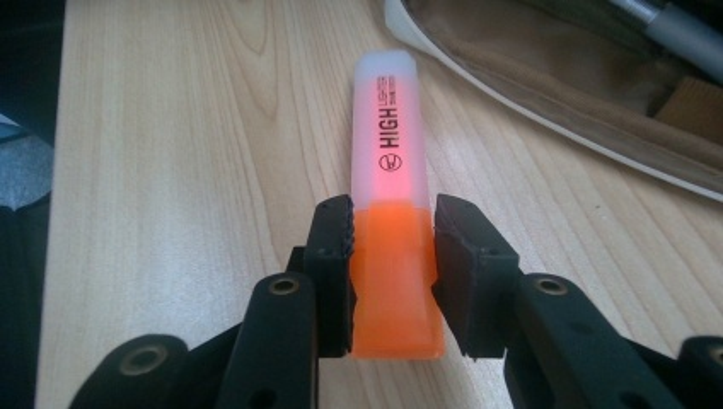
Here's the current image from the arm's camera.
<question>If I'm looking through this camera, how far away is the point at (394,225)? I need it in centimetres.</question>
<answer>Roughly 8.5 cm</answer>
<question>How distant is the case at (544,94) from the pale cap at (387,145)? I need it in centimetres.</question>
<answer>Roughly 7.6 cm</answer>
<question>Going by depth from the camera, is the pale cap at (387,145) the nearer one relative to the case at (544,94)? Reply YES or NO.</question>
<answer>YES</answer>
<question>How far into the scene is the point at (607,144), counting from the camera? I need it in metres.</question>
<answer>Roughly 0.132 m</answer>
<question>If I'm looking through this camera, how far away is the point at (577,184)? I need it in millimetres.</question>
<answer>Roughly 135 mm</answer>
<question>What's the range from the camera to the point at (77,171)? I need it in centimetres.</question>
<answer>Roughly 15.9 cm</answer>
